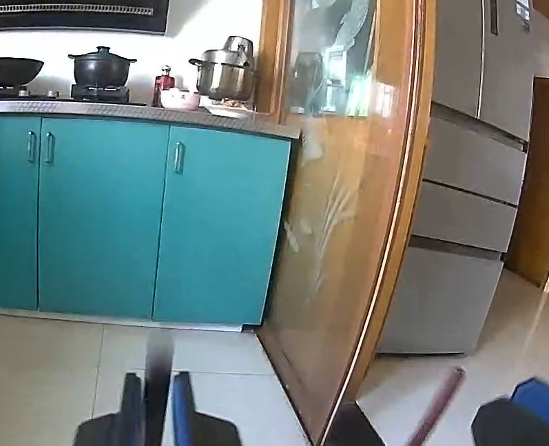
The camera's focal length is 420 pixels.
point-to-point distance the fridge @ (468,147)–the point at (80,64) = 1.50 metres.
